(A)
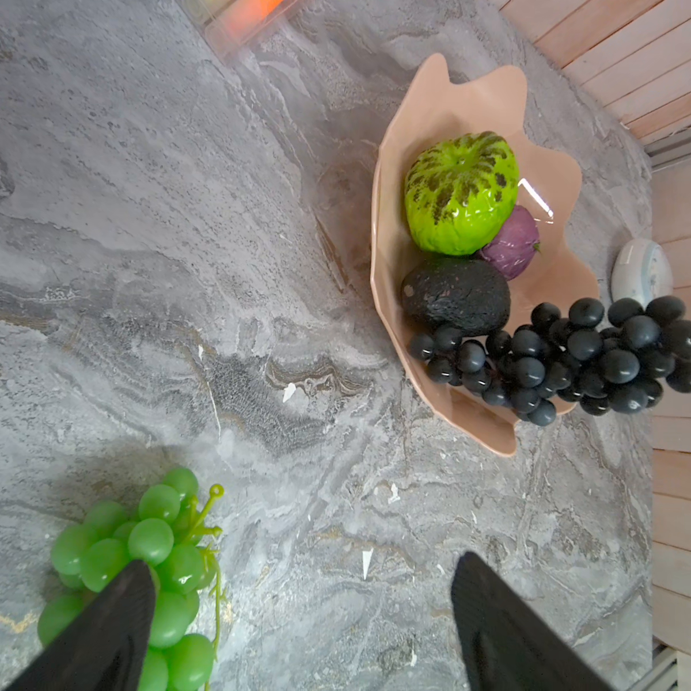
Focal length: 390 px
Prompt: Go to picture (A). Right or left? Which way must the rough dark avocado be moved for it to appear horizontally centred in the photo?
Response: left

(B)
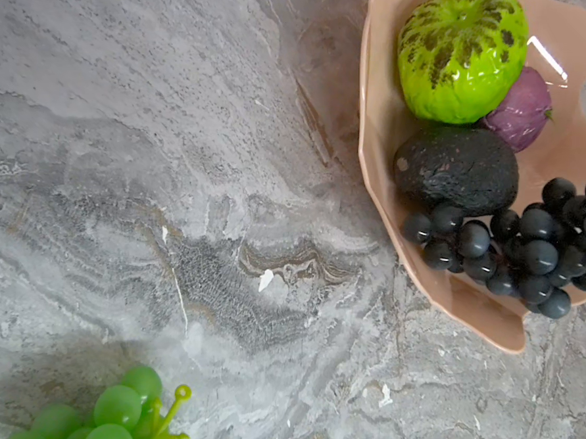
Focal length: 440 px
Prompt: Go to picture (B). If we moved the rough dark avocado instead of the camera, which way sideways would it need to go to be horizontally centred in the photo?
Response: left

